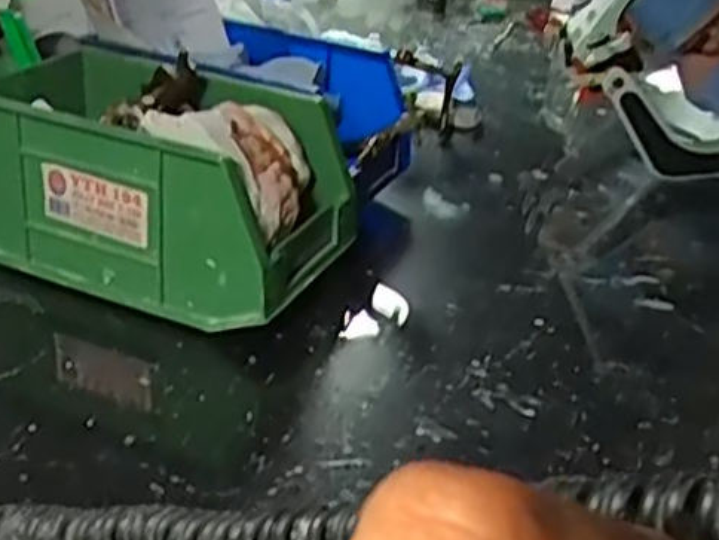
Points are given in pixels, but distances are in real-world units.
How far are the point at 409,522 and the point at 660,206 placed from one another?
0.56 metres

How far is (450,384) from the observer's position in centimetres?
40.7

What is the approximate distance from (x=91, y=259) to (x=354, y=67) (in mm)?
204

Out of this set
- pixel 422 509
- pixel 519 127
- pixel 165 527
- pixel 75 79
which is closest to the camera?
pixel 422 509

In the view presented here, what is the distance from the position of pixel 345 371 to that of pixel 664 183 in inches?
12.40

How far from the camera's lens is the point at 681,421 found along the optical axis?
1.294 feet

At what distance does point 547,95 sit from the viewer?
0.83 m

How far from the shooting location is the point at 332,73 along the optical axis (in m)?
0.56

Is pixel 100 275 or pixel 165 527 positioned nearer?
pixel 165 527

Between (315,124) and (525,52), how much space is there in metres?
0.56

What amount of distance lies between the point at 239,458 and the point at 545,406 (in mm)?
131

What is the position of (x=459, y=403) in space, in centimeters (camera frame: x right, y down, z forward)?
(4.2, 5.5, 39.4)

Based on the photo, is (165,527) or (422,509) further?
(165,527)

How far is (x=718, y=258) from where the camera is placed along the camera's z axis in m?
0.59

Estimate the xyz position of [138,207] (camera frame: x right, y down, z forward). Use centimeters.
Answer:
(-9.8, -2.8, 41.6)

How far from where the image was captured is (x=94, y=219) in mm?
431

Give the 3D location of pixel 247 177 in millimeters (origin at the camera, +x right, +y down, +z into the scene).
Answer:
(-48, -39, 401)

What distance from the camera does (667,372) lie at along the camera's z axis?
428mm

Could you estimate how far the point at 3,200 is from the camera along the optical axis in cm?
44.6

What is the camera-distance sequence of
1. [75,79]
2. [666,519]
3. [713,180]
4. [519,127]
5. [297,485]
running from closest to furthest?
[666,519] → [297,485] → [75,79] → [713,180] → [519,127]

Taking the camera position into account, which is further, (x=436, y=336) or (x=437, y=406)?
(x=436, y=336)

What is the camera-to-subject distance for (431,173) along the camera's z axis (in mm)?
644

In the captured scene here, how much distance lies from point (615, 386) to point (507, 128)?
0.37m
